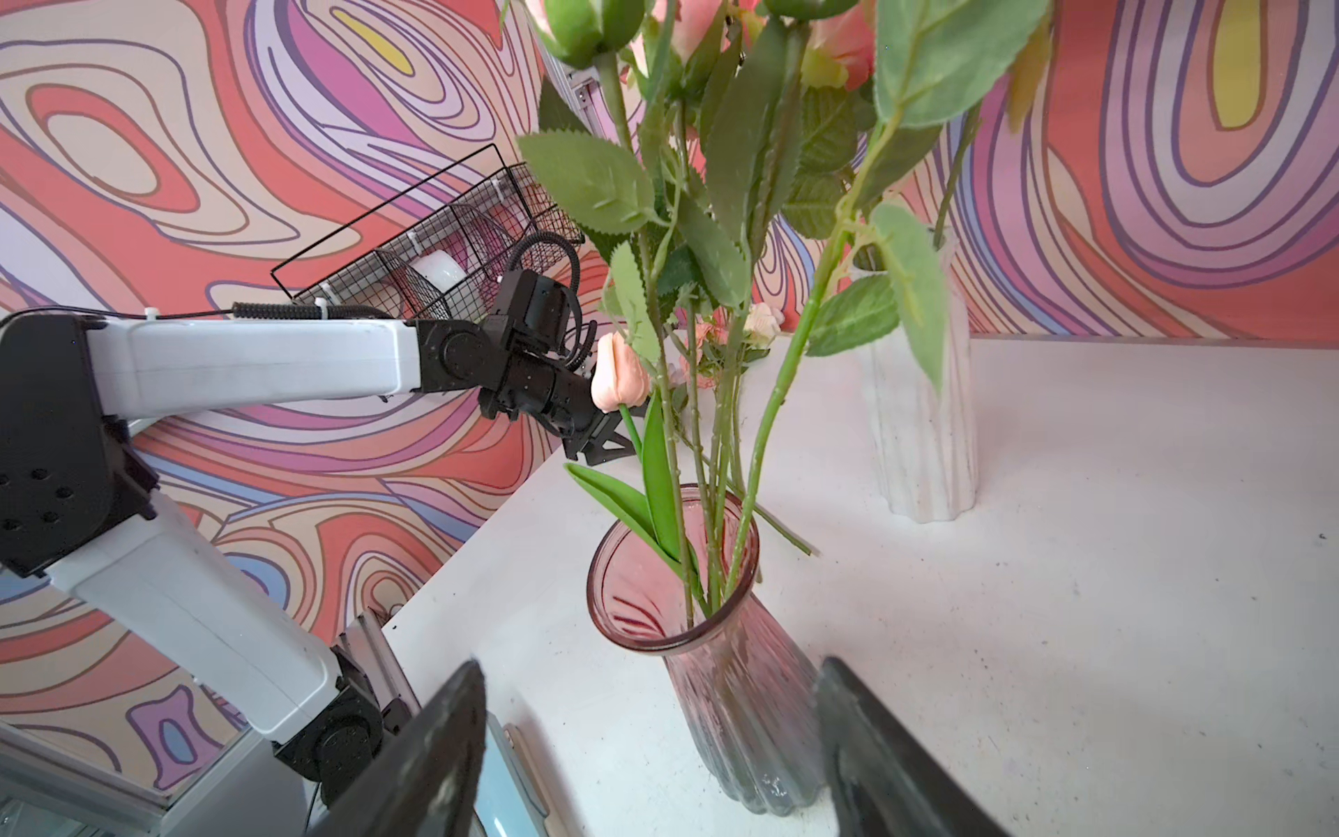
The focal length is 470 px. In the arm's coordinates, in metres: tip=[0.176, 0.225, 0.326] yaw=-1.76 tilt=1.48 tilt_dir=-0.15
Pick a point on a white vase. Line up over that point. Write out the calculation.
White vase: at (916, 434)
Spot straight below the gripper: below the picture
Gap right in the picture: about 0.160 m
Gap up in the picture: about 0.258 m
Picture right, in the arm's axes = (cos(yaw), sin(yaw)) = (cos(-1.76), sin(-1.76)) = (-0.188, -0.982)
Picture up, in the arm's axes = (-sin(yaw), cos(yaw)) = (0.982, -0.188)
Move = gap right * picture right + gap up * picture up = 0.160 * (-0.188, -0.982) + 0.258 * (0.982, -0.188) = (0.223, -0.206) m
Target = tip + move = (0.176, 0.225) + (0.223, -0.206) = (0.399, 0.019) m
Distance to move = sqrt(0.223^2 + (-0.206)^2) = 0.304 m
Already lined up (within 0.02 m)? 0.304 >= 0.02, so no
